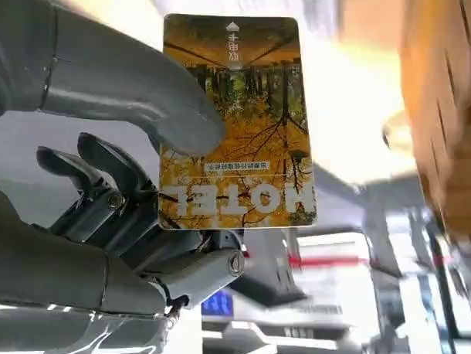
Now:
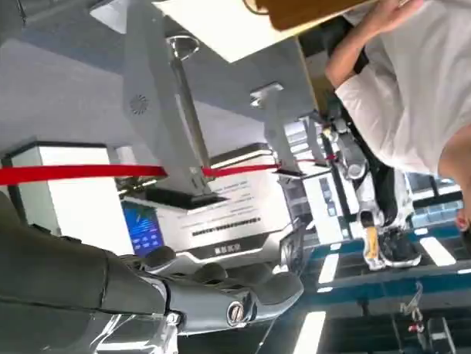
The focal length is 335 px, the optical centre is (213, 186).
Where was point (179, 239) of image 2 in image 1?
[249, 309]
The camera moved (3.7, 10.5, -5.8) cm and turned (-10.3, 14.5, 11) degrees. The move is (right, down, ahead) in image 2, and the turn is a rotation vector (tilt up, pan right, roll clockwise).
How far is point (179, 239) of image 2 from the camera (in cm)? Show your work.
In image 1: (249, 309)
Lens distortion: small
Corrected for the turn = (249, 309) rotated by (10.3, -14.5, -11) degrees = (181, 243)
Parallax in y = 243 - 239 = 4 px, too small to triangulate
Depth ≈ 705.9 cm
